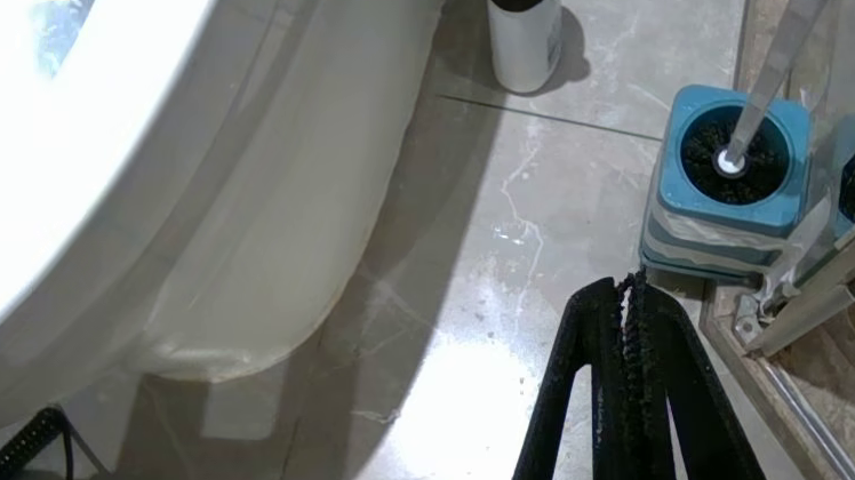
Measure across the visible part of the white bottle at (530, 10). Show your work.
Actual size: about 6.0 cm
Edges: (487, 10), (560, 10)
Size in the image = 560 - 487 = 73 px
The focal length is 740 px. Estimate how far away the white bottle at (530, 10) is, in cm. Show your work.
Depth = focal length * actual size / size in the image = 740 * 6.0 / 73 = 60.8 cm
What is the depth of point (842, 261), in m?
0.420
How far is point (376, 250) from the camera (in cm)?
67.1
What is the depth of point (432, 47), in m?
0.712
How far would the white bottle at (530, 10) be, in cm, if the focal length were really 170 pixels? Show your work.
Depth = focal length * actual size / size in the image = 170 * 6.0 / 73 = 14.0 cm
